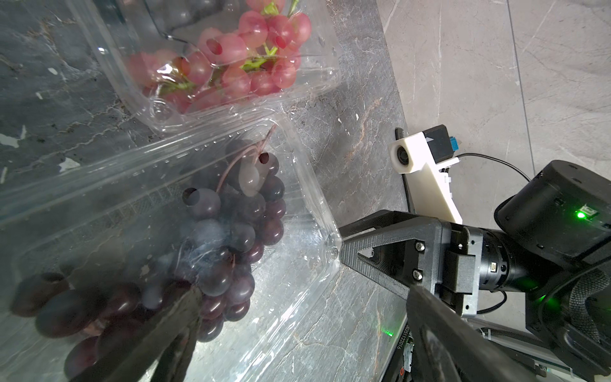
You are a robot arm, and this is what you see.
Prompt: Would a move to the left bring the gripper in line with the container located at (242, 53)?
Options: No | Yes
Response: Yes

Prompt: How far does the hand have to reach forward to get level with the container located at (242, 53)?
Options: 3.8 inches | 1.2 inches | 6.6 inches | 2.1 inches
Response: 3.8 inches

